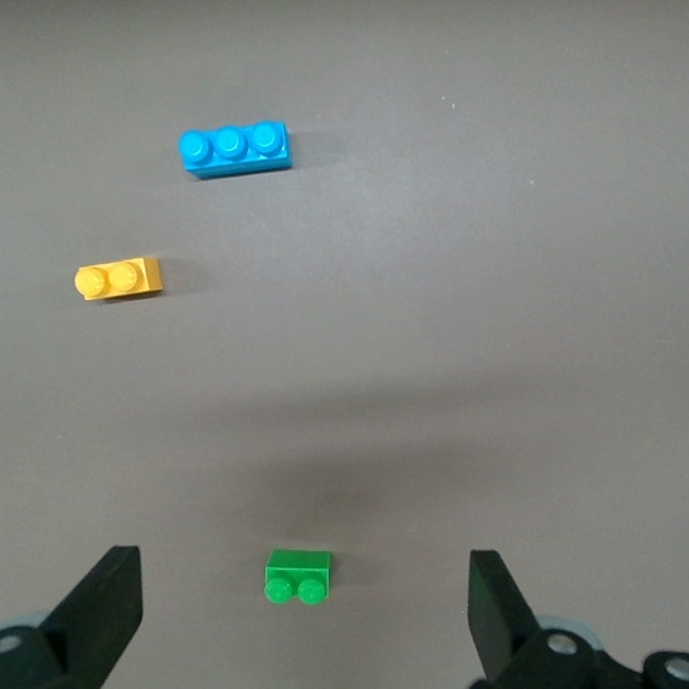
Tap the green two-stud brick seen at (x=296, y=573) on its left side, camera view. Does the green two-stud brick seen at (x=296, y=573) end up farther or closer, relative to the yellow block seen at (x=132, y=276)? farther
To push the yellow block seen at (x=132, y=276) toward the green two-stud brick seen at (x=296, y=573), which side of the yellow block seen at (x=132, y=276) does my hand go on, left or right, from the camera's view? left
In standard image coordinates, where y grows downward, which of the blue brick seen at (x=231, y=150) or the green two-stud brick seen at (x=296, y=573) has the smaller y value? the blue brick
